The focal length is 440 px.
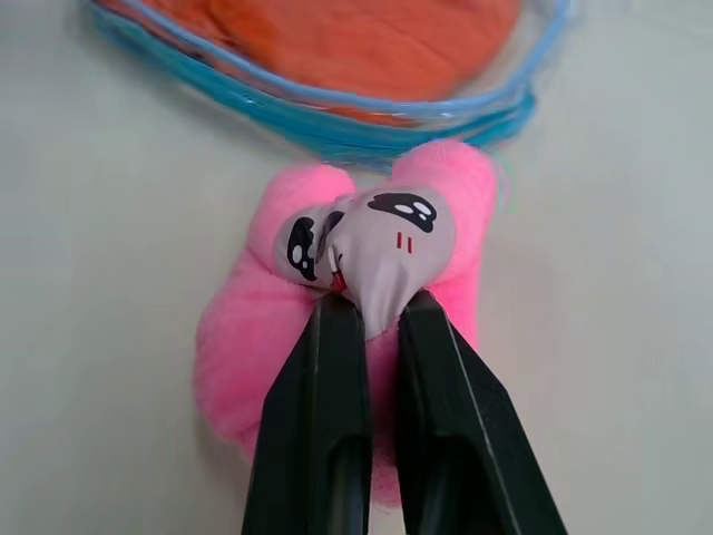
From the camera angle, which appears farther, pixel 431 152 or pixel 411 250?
pixel 431 152

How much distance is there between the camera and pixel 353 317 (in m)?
0.072

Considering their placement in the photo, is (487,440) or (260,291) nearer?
(487,440)

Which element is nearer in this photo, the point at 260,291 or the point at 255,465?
the point at 255,465

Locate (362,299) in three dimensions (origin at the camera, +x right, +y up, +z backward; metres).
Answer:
(0.002, -0.005, -0.075)

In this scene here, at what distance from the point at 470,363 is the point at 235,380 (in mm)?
51

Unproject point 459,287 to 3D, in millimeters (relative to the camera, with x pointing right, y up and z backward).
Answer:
(26, -5, -104)

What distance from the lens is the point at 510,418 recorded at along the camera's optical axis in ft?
0.197

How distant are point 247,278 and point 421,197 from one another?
0.046 m

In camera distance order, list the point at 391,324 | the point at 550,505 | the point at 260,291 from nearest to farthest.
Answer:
the point at 550,505, the point at 391,324, the point at 260,291

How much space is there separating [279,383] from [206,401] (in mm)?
40

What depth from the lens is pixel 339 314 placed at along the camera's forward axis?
7.3cm

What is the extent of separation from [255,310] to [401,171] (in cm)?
5.4

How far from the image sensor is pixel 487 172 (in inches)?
4.90

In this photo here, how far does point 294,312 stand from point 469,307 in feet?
0.141

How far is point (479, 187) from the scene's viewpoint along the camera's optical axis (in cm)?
11.9

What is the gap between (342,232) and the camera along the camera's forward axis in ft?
0.269

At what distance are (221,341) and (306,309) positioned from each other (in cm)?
2.2

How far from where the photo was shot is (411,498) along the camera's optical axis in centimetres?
6.6

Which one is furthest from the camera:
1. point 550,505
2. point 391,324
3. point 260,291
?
point 260,291

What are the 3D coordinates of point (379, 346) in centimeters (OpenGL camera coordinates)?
(0.5, -1.3, -7.2)

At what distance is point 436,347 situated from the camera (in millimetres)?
66

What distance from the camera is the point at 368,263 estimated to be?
78mm
